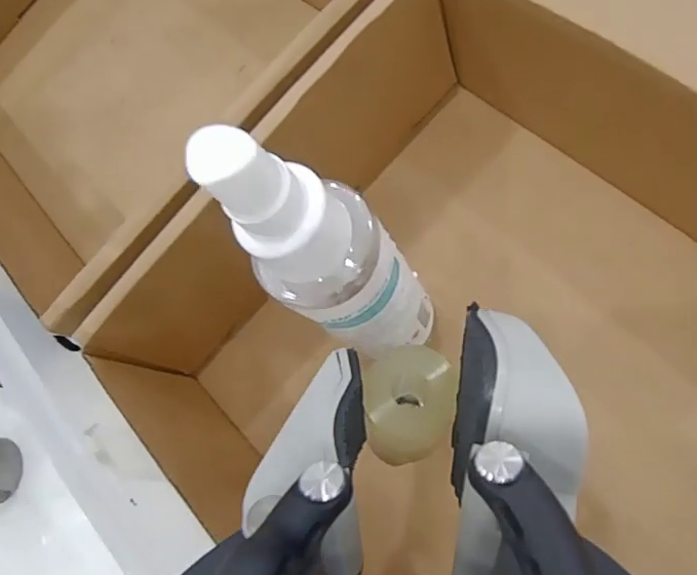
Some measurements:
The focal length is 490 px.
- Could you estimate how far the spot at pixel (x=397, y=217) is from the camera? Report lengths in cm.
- The z-distance from the camera to the spot at pixel (x=397, y=217) is 24.7 centimetres.
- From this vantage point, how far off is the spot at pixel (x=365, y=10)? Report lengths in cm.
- From where the picture was taken, the spot at pixel (x=365, y=10) is about 20.6 centimetres away.
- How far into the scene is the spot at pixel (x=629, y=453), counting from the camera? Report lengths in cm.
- The spot at pixel (x=629, y=453) is at a depth of 17.4 centimetres.
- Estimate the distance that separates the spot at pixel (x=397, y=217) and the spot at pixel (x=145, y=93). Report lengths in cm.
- The spot at pixel (x=397, y=217) and the spot at pixel (x=145, y=93) sit about 19.6 centimetres from each other.
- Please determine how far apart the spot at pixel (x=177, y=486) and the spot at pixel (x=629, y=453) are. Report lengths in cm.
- The direct distance between the spot at pixel (x=177, y=486) and the spot at pixel (x=629, y=453) works out to 16.9 centimetres.
